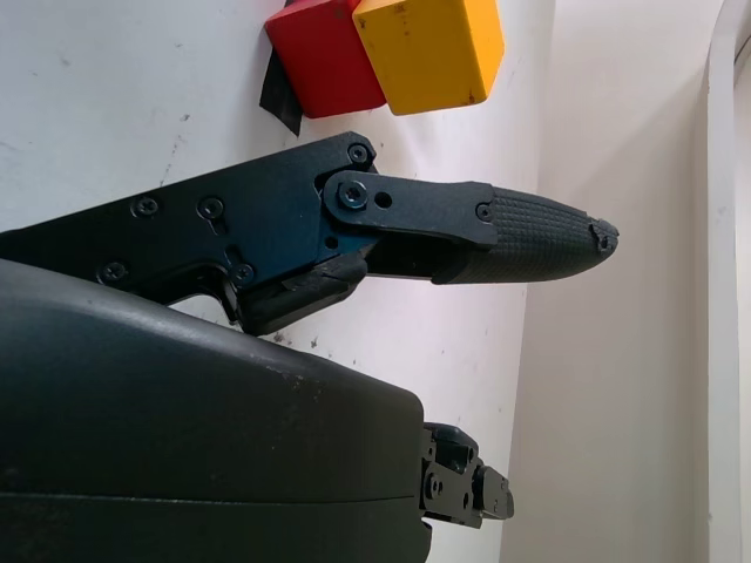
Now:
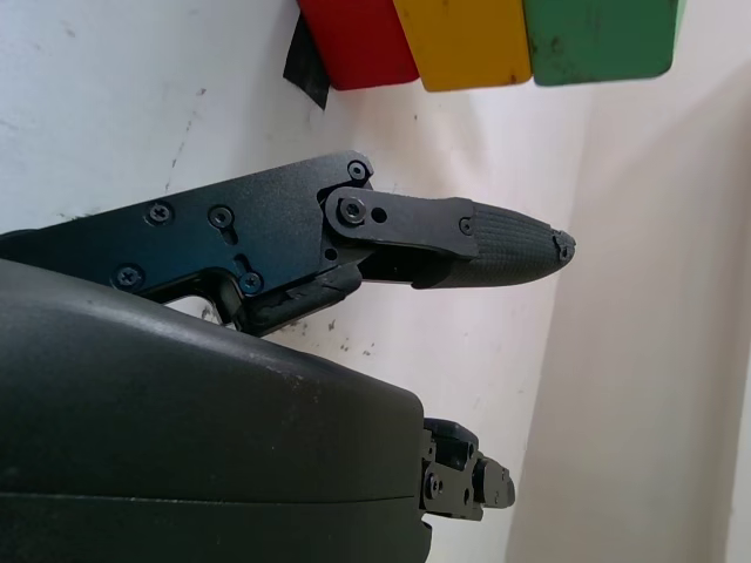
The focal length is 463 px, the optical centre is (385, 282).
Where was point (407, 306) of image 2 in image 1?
[386, 324]
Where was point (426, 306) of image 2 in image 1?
[403, 324]
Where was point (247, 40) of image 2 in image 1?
[225, 71]
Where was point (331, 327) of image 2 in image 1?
[314, 345]
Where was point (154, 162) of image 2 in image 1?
[142, 182]
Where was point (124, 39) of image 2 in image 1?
[114, 69]
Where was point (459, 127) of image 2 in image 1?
[422, 153]
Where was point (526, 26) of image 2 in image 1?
moved
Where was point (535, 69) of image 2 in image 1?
moved
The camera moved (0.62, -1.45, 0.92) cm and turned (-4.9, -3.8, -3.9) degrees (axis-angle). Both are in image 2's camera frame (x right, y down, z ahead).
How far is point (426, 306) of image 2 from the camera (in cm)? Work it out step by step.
In image 1: (403, 324)
Lens distortion: small
Corrected for the turn = (403, 324) rotated by (4.9, 3.8, 3.9) degrees = (432, 287)
Parallax in y = 287 - 306 = -19 px
Pixels from centre = 287 - 282 = 5 px
Depth = (focal length * move down - pixels from centre * move ahead) / parallax = (463 * (-1.45) - 5 * 0.92) / (-19) = (-671.35 - 4.6) / (-19) = -675.95 / (-19) = 35.6 cm
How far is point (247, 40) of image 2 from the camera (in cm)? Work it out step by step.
In image 1: (225, 71)
Lens distortion: small
Corrected for the turn = (225, 71) rotated by (4.9, 3.8, 3.9) degrees = (269, 16)
Parallax in y = 16 - 40 = -24 px
Pixels from centre = 16 - 282 = -266 px
Depth = (focal length * move down - pixels from centre * move ahead) / parallax = (463 * (-1.45) - (-266) * 0.92) / (-24) = (-671.35 - (-244.72)) / (-24) = -426.63 / (-24) = 17.8 cm
